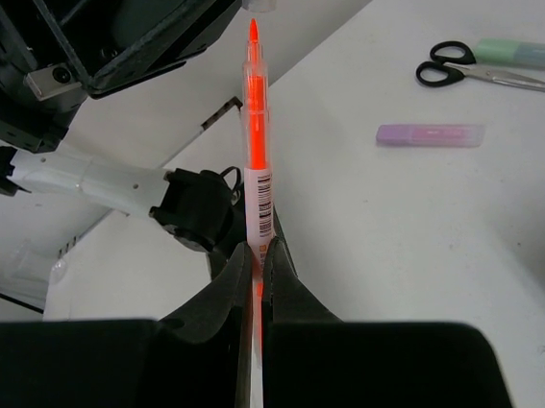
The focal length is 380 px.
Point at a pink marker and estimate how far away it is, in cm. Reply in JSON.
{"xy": [393, 135], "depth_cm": 44.6}
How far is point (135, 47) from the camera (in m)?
0.125
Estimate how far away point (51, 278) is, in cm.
88.4
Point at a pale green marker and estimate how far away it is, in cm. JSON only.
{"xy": [504, 52], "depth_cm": 40.4}
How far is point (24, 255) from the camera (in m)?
0.832
